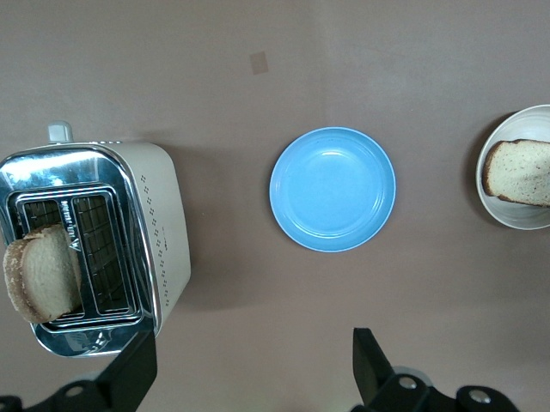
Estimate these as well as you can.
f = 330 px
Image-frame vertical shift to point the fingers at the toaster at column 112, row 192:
up
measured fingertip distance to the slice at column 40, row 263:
29.9 cm
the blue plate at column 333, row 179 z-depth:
53.5 cm
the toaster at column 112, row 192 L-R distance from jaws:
left 16.6 cm
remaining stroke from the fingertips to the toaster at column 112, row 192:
19.5 cm
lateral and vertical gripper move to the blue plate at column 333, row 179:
right 9.8 cm / up 7.7 cm
